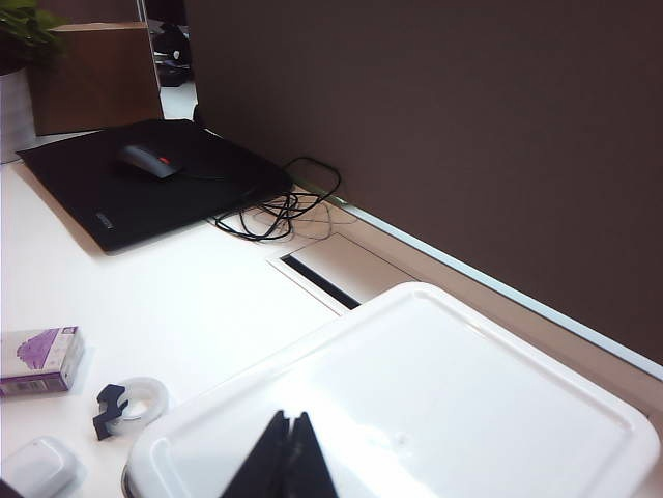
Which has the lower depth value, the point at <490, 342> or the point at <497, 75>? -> point at <490, 342>
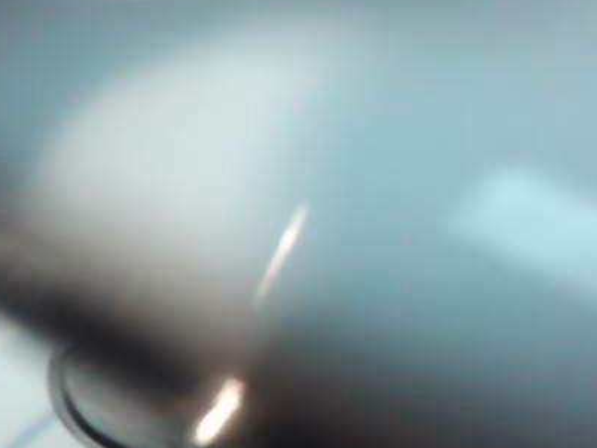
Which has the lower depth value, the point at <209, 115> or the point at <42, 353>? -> point at <42, 353>
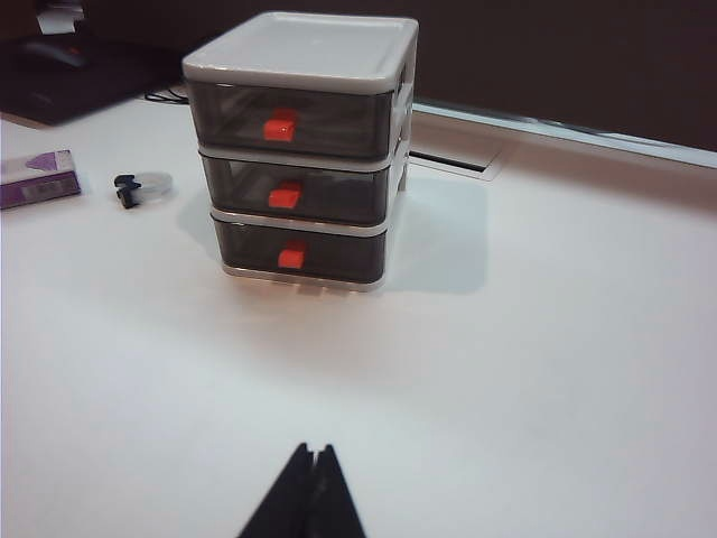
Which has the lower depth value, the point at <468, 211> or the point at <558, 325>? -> point at <558, 325>
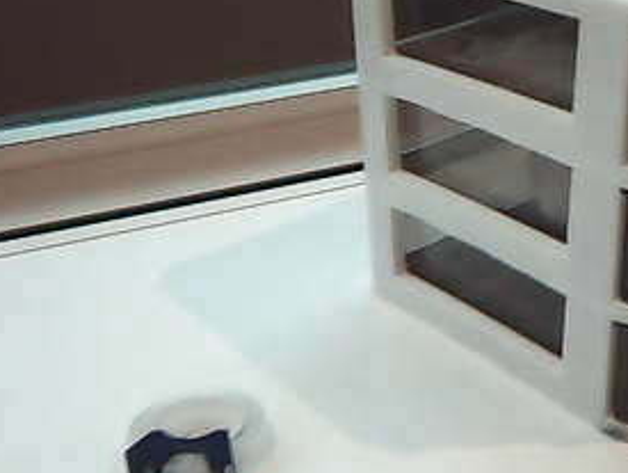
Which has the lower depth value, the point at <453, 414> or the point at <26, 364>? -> point at <453, 414>
